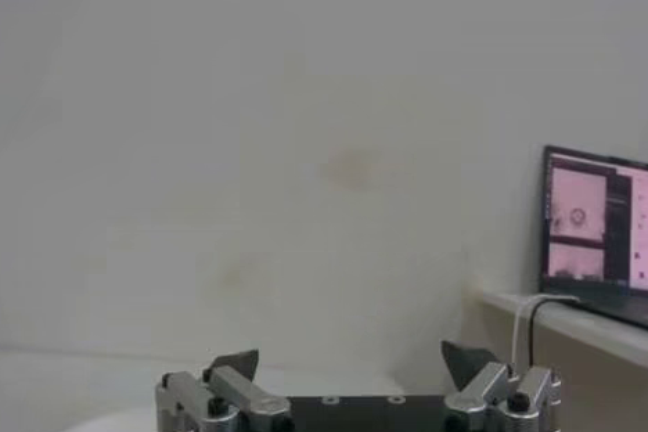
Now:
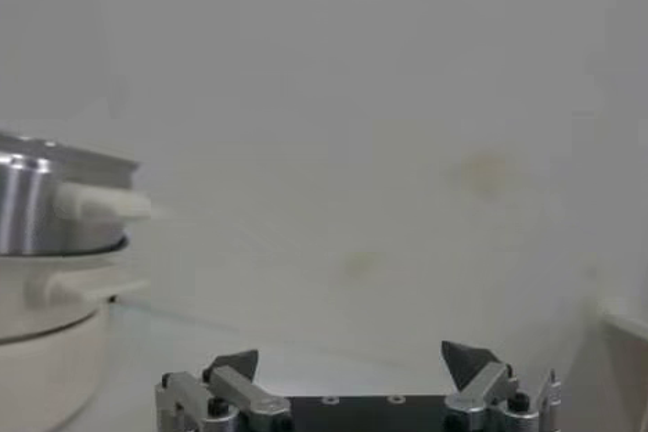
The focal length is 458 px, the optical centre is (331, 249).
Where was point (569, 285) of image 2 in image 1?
[443, 268]
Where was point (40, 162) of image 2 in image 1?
out of view
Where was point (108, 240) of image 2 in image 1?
out of view
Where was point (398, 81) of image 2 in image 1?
[257, 84]
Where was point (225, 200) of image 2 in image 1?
[86, 219]
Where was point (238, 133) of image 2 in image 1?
[93, 148]
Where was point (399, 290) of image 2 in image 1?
[282, 292]
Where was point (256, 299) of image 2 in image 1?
[134, 320]
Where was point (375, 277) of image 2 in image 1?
[256, 282]
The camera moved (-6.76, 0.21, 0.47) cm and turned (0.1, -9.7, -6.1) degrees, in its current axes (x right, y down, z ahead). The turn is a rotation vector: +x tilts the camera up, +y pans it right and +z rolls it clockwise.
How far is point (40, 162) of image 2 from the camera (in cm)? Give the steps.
Match in image 1: out of view, so can't triangulate
Depth by eye ~ 28.8 cm
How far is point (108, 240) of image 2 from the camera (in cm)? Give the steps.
Match in image 1: out of view, so can't triangulate
Depth by eye ~ 36.1 cm
